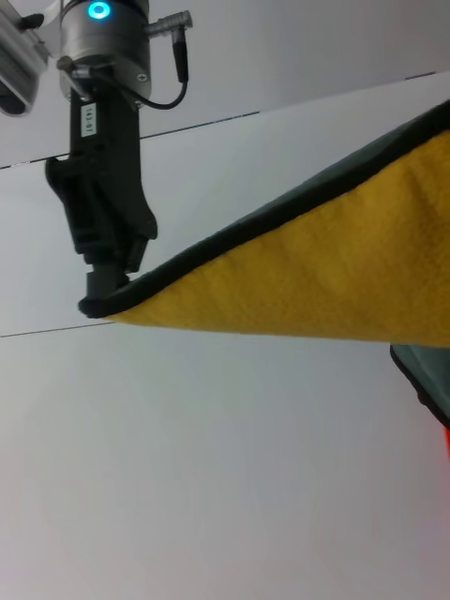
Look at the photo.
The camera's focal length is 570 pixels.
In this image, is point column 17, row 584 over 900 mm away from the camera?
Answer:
No
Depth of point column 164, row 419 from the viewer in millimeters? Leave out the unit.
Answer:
587
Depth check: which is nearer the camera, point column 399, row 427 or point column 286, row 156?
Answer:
point column 399, row 427
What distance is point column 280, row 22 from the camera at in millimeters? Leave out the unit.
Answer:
780
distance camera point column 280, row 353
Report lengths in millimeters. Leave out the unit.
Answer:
593
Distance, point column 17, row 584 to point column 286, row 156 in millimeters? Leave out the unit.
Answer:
597
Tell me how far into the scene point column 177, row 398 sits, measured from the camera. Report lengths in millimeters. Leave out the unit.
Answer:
598
